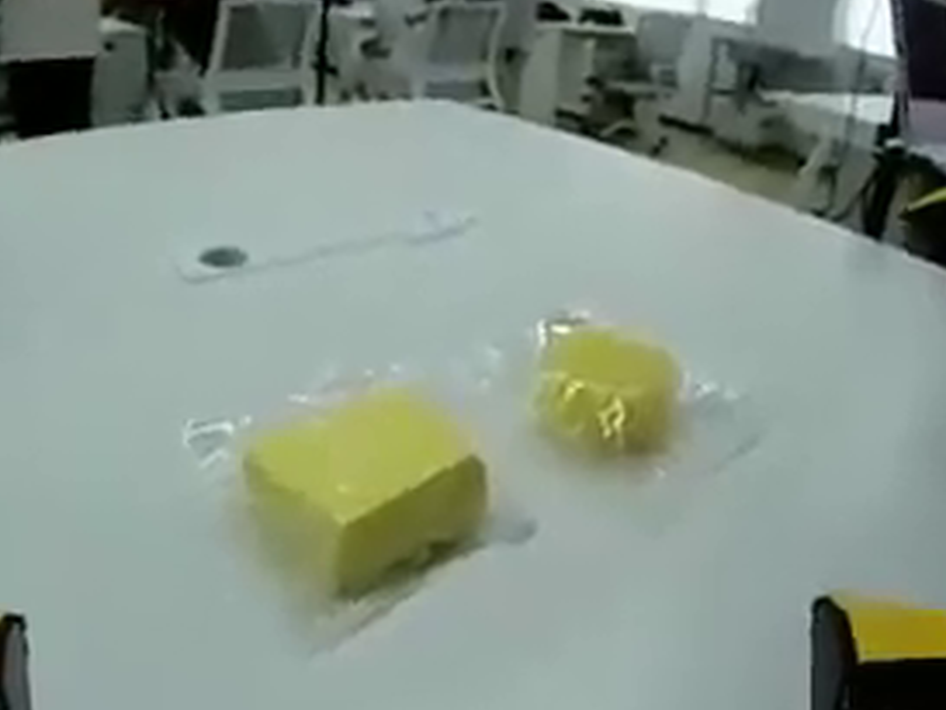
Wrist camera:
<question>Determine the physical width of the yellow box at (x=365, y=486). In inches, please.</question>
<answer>3.8</answer>
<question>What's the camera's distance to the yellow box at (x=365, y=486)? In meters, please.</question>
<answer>0.286</answer>
